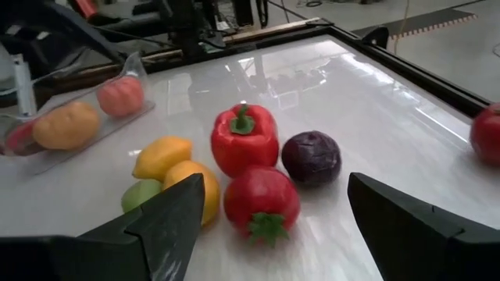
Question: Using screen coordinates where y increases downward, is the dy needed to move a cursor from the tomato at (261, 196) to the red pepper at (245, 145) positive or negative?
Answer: Negative

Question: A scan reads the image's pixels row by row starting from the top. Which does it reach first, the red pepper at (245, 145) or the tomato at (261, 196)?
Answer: The red pepper

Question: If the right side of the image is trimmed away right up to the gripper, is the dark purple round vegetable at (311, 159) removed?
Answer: Yes

